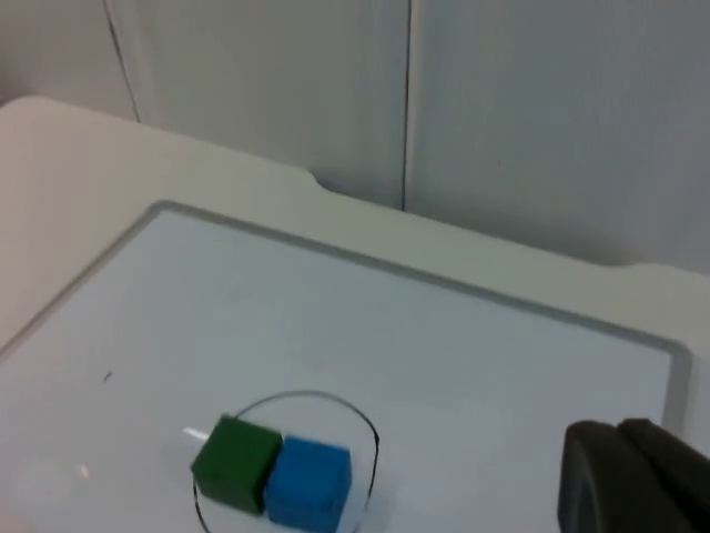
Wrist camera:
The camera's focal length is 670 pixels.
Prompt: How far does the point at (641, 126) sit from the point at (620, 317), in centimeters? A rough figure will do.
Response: 17

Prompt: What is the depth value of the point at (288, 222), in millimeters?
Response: 754

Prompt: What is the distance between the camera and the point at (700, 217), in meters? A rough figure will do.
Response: 0.65

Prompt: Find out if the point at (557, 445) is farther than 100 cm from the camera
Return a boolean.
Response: False

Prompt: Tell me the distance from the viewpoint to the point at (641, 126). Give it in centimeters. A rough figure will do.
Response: 61

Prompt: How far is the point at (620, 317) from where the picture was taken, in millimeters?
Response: 637

